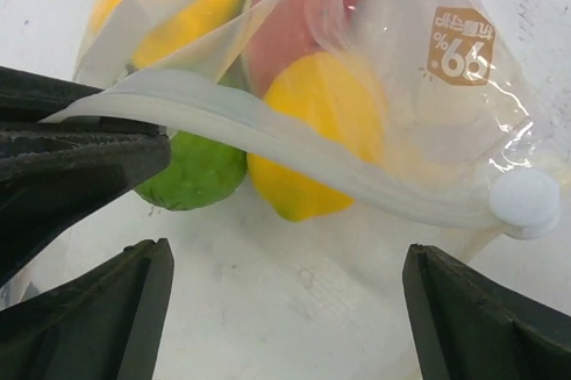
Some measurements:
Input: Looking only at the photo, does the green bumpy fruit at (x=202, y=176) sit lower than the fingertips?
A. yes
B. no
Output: B
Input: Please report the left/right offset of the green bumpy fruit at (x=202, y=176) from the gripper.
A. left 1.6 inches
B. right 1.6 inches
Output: A
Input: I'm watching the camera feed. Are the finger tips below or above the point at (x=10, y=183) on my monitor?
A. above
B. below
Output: B
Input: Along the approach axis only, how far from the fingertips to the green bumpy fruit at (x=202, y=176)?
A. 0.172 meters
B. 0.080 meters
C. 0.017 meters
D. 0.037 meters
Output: B
